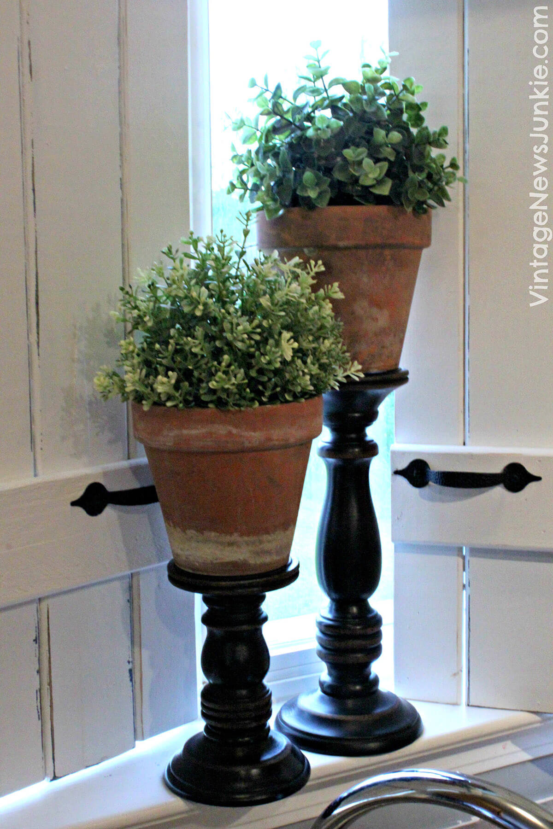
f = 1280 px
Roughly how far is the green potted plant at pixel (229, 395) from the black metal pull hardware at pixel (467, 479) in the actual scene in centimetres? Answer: 31.2
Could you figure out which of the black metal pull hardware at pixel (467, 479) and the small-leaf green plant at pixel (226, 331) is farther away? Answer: black metal pull hardware
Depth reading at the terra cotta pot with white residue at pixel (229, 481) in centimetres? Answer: 94.7
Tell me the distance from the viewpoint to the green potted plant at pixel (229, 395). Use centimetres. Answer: 92.8
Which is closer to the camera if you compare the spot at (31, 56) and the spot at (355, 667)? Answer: spot at (31, 56)
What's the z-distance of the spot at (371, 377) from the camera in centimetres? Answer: 106.2
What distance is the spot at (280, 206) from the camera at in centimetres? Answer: 103.4
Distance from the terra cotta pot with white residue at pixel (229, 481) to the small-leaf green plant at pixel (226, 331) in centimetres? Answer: 11.3
